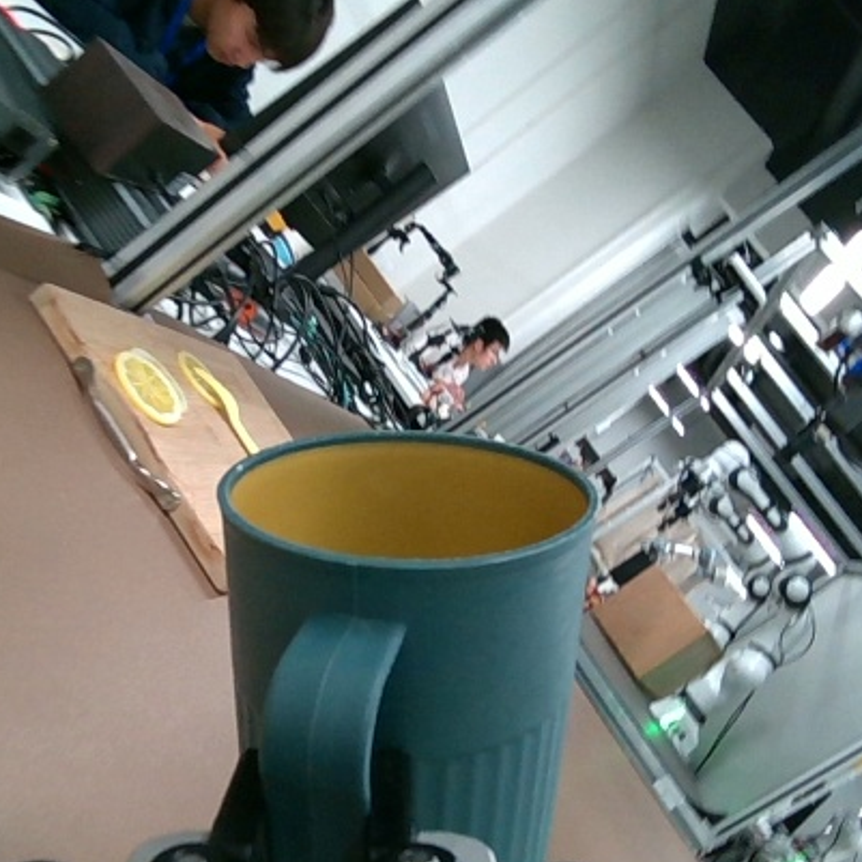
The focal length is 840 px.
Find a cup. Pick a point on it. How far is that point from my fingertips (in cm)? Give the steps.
Where the fingertips would meet: at (321, 797), depth ≈ 16.4 cm
Cup: at (407, 568), depth ≈ 13.0 cm
Forward = object depth − fingertip depth = 13.0 − 16.4 = -3.4 cm
Right of the fingertips ≈ 1.5 cm
Down from the fingertips ≈ -4.9 cm
Straight-line distance = √(forward² + right² + down²) = √((-3.4)² + 1.5² + (-4.9)²) = 6.1 cm
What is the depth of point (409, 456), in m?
0.194
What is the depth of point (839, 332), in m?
1.055
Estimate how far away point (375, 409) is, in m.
1.593
